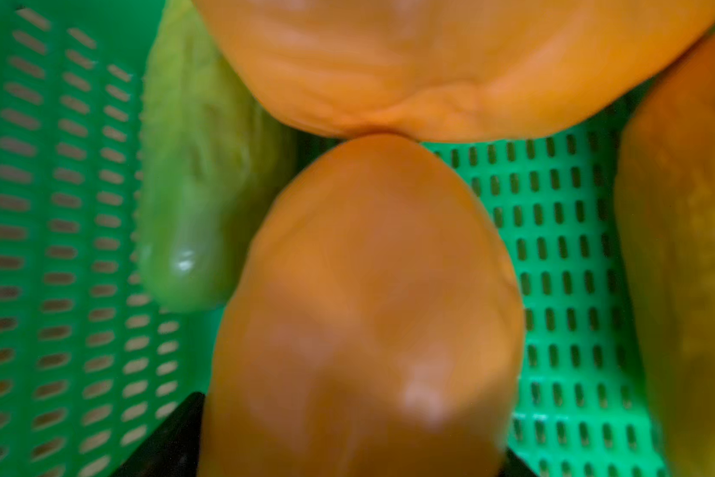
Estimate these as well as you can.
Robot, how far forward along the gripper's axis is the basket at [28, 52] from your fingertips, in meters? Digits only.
0.054
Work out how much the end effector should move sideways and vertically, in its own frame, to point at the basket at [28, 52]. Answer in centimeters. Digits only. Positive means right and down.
(-9.9, -9.7)
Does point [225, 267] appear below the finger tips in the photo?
no
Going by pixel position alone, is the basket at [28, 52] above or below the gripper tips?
above
